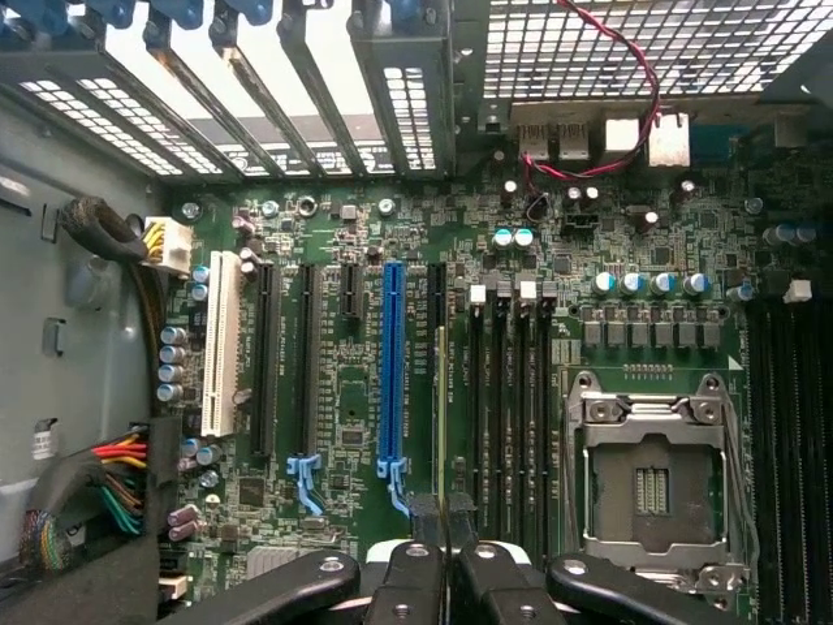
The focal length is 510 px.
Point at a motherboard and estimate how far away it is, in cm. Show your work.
Position in the image: (508, 339)
Edges: (165, 369), (748, 383)
Size in the image = sqrt((748 - 165)**2 + (383 - 369)**2) = 583 px
Physical size ~ 27.0 cm
Distance = focal length * physical size / size in the image = 510 * 27.0 / 583 = 23.6 cm
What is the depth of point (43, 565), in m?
0.18
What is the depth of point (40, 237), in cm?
19.0
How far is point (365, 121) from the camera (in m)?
0.20
